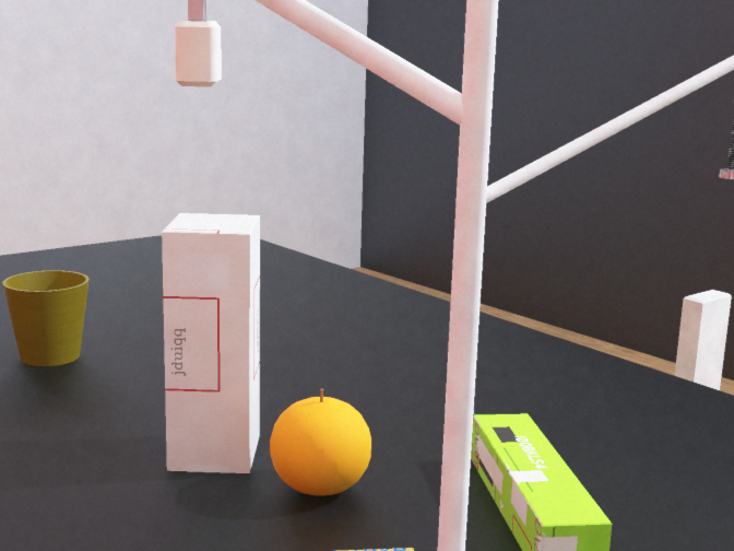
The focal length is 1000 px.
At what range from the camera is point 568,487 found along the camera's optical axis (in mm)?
708

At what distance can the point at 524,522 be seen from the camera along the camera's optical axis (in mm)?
690

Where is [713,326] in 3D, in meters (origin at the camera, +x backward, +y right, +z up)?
(-1.925, 0.663, -0.097)

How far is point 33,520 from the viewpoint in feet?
2.338

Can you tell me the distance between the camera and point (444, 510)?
40.4cm

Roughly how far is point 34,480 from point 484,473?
13.96 inches

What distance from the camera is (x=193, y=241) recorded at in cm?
75.0

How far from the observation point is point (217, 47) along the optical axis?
1.396 ft

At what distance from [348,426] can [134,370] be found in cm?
35.9

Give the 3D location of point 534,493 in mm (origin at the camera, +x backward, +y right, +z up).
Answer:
(-696, 116, -151)

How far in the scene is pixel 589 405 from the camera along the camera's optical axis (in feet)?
3.182

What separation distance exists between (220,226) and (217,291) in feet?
0.166

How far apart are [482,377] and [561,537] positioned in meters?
0.384

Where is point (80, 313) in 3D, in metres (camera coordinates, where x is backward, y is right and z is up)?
(-1.031, -0.299, -0.039)

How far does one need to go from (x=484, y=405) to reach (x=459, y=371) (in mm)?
585

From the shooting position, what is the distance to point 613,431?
0.909 metres

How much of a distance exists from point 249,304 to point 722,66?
0.427m

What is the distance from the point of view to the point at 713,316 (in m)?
1.917
